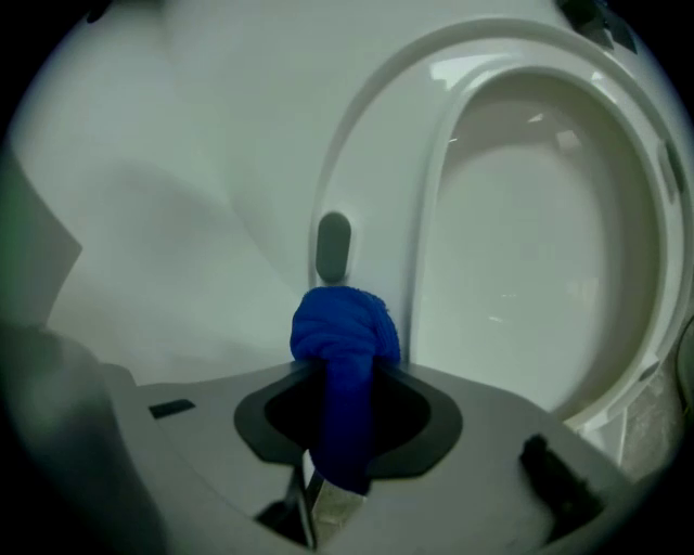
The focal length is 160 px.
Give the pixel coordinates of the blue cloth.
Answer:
(344, 337)

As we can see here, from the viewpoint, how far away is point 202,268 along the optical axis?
354 mm

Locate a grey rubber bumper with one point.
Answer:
(333, 247)
